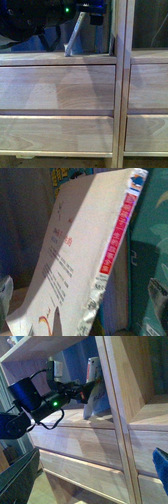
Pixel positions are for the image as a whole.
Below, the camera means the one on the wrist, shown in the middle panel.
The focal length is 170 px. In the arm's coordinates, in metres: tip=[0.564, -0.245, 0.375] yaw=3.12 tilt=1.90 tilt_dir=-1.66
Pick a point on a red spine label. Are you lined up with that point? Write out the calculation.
Red spine label: at (122, 220)
Spot straight below the gripper: (83, 306)
Offset right in the image ≈ 0.029 m
Offset up in the image ≈ -0.001 m
Image right, in the arm's axes = (cos(yaw), sin(yaw)) = (cos(3.12), sin(3.12)) = (-1.000, 0.022)
Image up, in the arm's axes = (-sin(yaw), cos(yaw)) = (-0.022, -1.000)
Move = offset right × image right + offset up × image up = 0.029 × (-1.000, 0.022) + (-0.001) × (-0.022, -1.000) = (-0.029, 0.002) m
Goal = tip + move = (0.564, -0.245) + (-0.029, 0.002) = (0.535, -0.243) m
Length of the move = √((-0.029)² + 0.002²) = 0.029 m
Lined up (within 0.02 m)? 0.029 ≥ 0.02, so no
